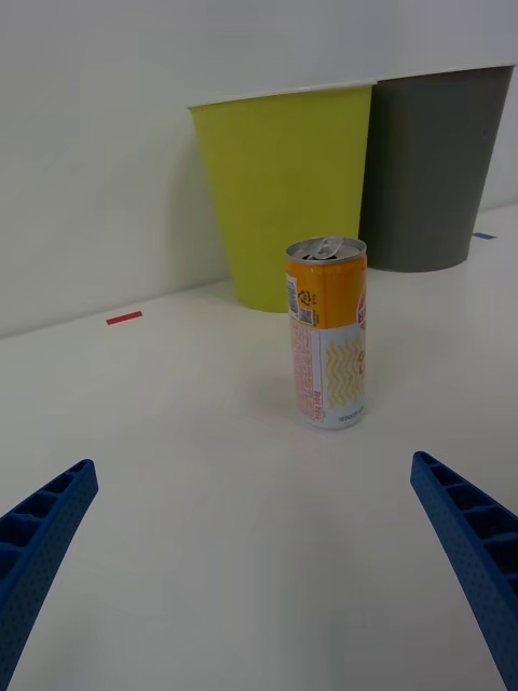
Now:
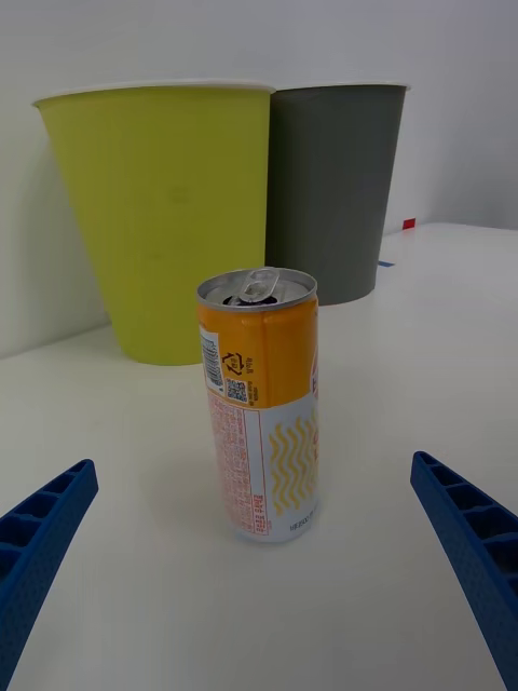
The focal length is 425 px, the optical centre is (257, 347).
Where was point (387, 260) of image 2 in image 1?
[489, 233]
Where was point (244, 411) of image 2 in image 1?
[310, 331]
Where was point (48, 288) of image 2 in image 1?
[186, 247]
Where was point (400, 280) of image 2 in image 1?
[496, 252]
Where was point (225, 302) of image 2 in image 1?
[303, 258]
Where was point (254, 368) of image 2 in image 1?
[317, 301]
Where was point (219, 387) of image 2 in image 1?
[296, 314]
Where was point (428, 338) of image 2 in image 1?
[502, 306]
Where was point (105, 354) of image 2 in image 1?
[224, 301]
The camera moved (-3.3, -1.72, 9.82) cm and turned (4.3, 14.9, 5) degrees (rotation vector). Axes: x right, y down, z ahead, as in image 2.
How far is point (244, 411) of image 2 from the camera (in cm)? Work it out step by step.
Match in image 1: (310, 331)
Lens distortion: small
Corrected for the turn = (310, 331) rotated by (-4.3, -14.9, -5) degrees = (199, 363)
Parallax in y = 363 - 411 = -48 px
Pixels from centre = 363 - 347 = 16 px
Depth = (focal length × move down - pixels from centre × move ahead) / parallax = (425 × (-1.72) - 16 × 9.82) / (-48) = (-731 - 157.12) / (-48) = -888.12 / (-48) = 18.5 cm
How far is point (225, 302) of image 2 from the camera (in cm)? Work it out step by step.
Match in image 1: (303, 258)
Lens distortion: small
Corrected for the turn = (303, 258) rotated by (-4.3, -14.9, -5) degrees = (185, 292)
Parallax in x = 185 - 225 = -40 px
Pixels from centre = 185 - 257 = -72 px
Depth = (focal length × move right - pixels from centre × move ahead) / parallax = (425 × (-3.3) - (-72) × 9.82) / (-40) = (-1402.5 - (-707.04)) / (-40) = -695.46 / (-40) = 17.4 cm
